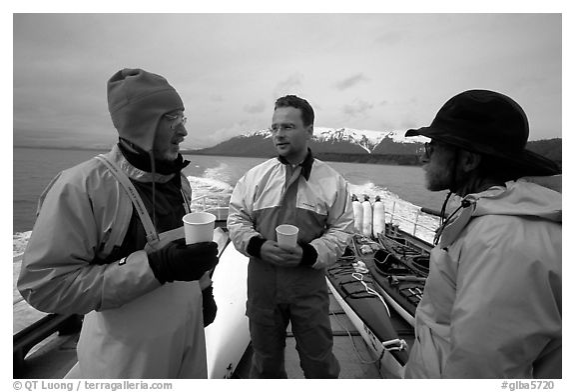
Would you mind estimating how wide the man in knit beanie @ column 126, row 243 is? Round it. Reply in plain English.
Somewhere near 52 cm.
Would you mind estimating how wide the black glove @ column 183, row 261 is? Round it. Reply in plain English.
Somewhere near 11 cm.
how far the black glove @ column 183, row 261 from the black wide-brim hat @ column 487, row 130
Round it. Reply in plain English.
They're about 87 cm apart.
